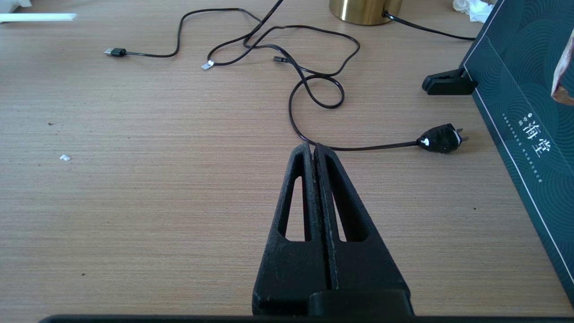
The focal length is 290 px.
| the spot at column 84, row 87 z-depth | 401 millimetres |
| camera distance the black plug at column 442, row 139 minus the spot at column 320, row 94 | -58 millimetres |
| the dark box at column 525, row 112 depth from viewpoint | 304 millimetres |
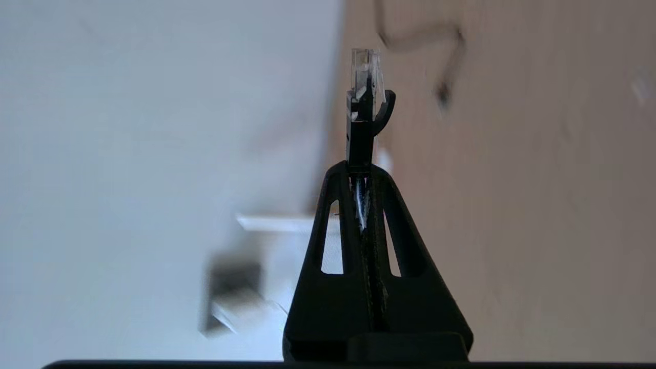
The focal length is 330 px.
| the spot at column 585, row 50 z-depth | 338 millimetres |
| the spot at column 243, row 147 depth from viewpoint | 452 millimetres |
